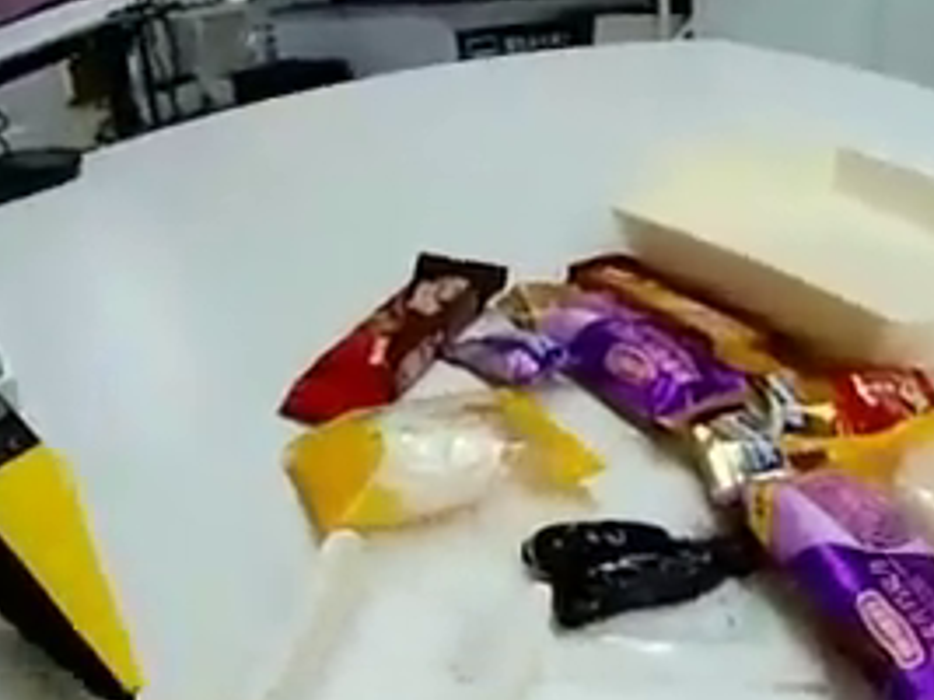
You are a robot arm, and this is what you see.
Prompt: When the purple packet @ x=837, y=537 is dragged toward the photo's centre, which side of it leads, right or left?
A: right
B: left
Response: B

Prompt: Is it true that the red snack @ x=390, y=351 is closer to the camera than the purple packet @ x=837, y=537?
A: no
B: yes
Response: A

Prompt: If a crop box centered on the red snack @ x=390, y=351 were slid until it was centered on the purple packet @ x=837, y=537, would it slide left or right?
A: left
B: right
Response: B

